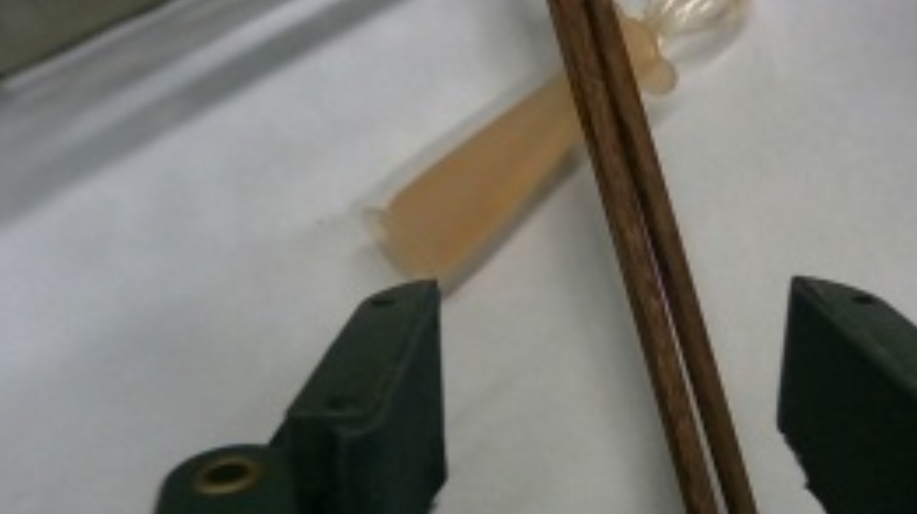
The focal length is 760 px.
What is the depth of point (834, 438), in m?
0.090
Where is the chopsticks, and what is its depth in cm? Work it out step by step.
Location: (652, 323)
Endpoints: (628, 291), (689, 275)
Size in pixels = sqrt((689 - 628)**2 + (291 - 275)**2) = 63 px
True size ~ 1.3 cm
Depth = focal length * true size / size in pixels = 760 * 1.3 / 63 = 15.7 cm
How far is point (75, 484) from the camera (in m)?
0.131
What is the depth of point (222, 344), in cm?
14.4
